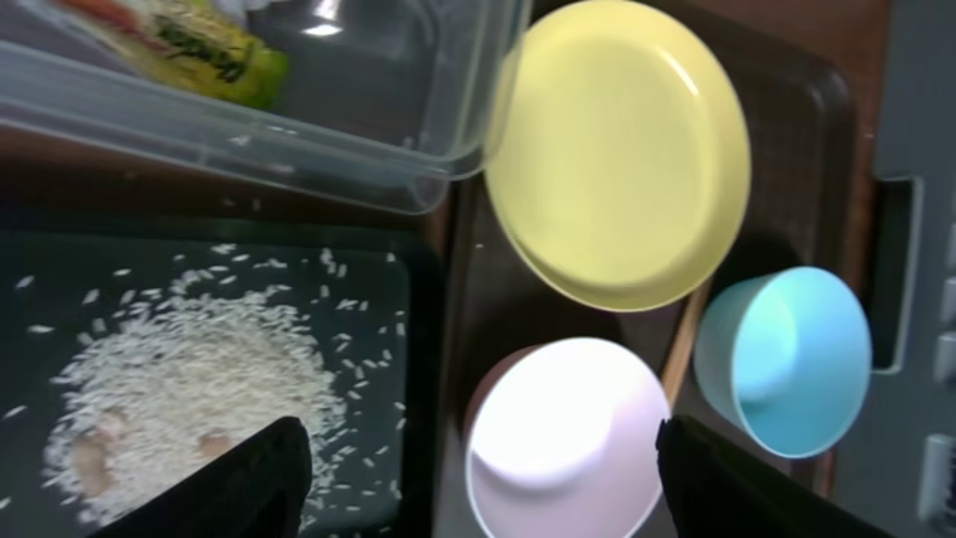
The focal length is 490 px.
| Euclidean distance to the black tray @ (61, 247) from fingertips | 22.7 centimetres |
